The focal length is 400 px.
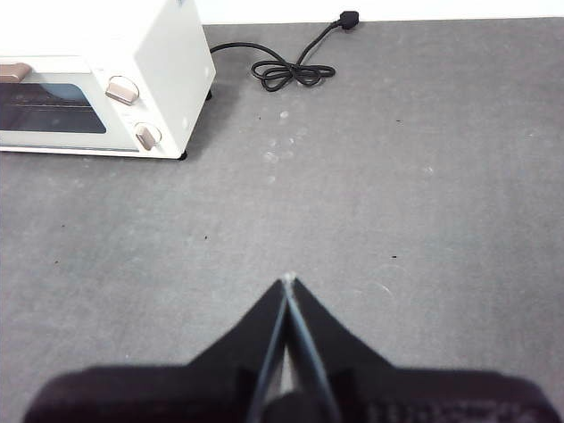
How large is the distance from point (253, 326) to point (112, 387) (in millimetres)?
44

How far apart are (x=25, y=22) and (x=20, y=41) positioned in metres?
0.045

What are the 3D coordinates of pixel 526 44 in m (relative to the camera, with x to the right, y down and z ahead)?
(0.429, -0.293, 0.698)

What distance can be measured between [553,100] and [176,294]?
623mm

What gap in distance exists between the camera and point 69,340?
0.482 m

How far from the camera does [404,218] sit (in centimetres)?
52.5

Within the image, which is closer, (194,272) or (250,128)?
(194,272)

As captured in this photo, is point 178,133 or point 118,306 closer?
point 118,306

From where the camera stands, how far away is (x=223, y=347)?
3.36 inches

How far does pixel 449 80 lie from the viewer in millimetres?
666

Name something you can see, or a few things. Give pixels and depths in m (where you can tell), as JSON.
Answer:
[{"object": "cord", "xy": [286, 64]}, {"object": "oven", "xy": [103, 79], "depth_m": 0.491}]

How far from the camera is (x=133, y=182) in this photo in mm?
617

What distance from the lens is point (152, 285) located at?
51.1cm

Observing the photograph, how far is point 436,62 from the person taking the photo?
69.8 centimetres

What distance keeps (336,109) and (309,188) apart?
0.170 metres

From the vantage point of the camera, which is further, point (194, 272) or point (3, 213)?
point (3, 213)

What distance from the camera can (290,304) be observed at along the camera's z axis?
10.9 cm

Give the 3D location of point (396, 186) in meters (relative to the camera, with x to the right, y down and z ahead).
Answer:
(0.159, -0.034, 0.555)
